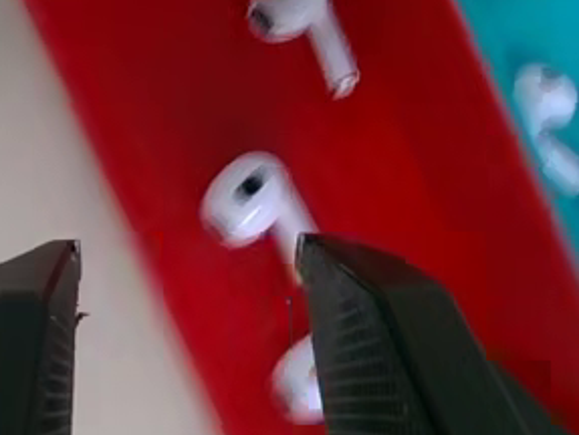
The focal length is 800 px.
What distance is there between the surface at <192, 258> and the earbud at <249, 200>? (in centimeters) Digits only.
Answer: 1.9
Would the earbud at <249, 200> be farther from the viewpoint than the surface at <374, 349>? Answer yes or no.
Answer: Yes.
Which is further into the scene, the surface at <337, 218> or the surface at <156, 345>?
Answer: surface at <337, 218>
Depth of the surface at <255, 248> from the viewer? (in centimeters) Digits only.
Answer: 19.7
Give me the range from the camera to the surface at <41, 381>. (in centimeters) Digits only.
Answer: 6.7
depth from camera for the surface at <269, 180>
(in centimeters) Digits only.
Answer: 19.1
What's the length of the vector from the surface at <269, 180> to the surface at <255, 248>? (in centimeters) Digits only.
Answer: 1.8
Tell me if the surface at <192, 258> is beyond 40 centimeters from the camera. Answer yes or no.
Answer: No.
